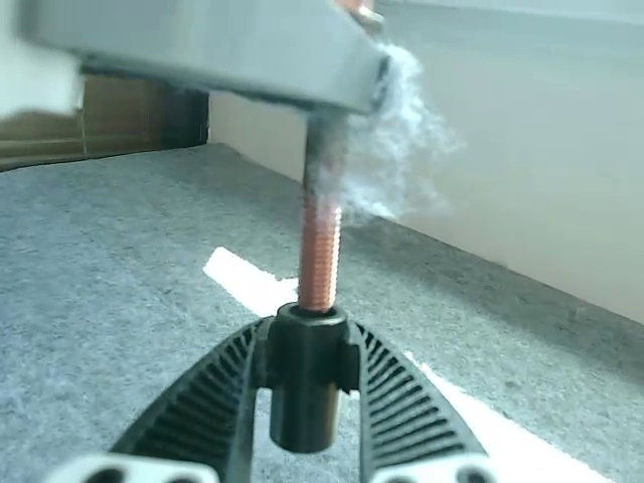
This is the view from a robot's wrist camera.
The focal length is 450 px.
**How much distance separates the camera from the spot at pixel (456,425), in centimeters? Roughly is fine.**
9 cm

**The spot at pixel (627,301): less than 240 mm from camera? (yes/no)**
no

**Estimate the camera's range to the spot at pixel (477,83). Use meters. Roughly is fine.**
0.45 m

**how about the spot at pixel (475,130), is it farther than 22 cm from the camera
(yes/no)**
yes

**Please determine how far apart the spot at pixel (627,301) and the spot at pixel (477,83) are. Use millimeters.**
250 mm

